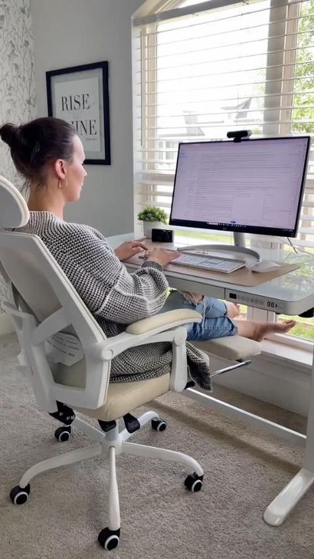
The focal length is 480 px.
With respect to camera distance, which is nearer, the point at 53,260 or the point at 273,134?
the point at 53,260

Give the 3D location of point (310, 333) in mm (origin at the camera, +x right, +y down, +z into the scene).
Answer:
(720, 255, 2275)

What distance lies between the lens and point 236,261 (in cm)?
170

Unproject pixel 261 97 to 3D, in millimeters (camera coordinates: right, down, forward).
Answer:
(460, -798, 2123)

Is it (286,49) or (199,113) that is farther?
(199,113)

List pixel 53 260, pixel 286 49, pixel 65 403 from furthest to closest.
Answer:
pixel 286 49 > pixel 65 403 > pixel 53 260

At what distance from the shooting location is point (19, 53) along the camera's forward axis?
9.82 ft

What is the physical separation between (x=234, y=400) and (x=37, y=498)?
40.8 inches

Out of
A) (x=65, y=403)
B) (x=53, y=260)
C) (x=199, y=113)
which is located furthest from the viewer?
(x=199, y=113)

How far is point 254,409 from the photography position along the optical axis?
7.34 feet

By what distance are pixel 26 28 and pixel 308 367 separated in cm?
258

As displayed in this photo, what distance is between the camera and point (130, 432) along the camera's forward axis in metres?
1.46

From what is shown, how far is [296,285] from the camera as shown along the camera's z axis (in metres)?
1.46

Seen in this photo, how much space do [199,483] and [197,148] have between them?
1271 mm

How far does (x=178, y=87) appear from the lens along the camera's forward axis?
2.43m

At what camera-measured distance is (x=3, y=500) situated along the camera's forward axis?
164 cm

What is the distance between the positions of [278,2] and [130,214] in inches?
48.1

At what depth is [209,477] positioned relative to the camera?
1.76 metres

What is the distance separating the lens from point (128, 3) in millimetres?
2424

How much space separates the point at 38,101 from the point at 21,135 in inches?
73.0

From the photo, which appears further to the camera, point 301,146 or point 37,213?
point 301,146

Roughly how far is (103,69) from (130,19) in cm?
29

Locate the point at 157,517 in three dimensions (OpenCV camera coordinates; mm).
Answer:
(3, 766, 1562)
